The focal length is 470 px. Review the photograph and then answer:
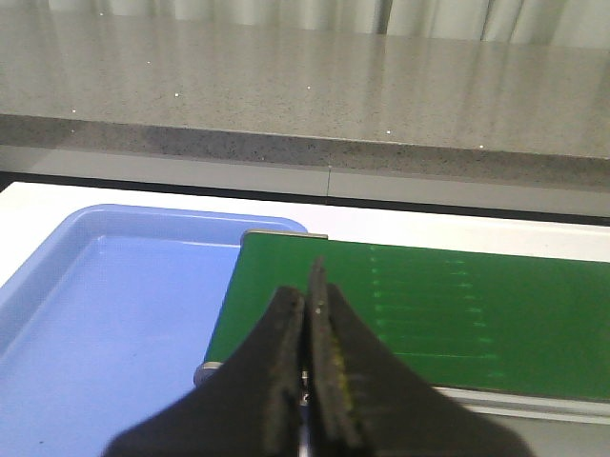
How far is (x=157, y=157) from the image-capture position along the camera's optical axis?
59.9cm

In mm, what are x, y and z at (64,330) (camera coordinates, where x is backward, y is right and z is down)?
(-408, -209, 107)

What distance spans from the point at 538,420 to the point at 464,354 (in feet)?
0.20

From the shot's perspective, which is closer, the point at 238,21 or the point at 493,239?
the point at 493,239

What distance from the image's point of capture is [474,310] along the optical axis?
36.1cm

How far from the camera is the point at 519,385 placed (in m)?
0.30

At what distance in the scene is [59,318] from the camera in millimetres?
421

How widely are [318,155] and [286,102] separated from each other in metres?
0.13

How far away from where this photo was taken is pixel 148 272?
0.48m

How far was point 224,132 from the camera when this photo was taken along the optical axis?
0.57 meters

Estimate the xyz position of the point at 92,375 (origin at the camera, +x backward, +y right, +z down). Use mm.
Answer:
(-372, -168, 133)

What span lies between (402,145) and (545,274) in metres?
0.23

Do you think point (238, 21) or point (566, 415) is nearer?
point (566, 415)

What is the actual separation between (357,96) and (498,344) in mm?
455

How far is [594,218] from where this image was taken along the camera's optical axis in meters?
0.60

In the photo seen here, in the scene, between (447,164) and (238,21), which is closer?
(447,164)

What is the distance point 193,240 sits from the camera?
52.1cm

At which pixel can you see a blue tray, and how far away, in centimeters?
(114,315), 42.7 centimeters
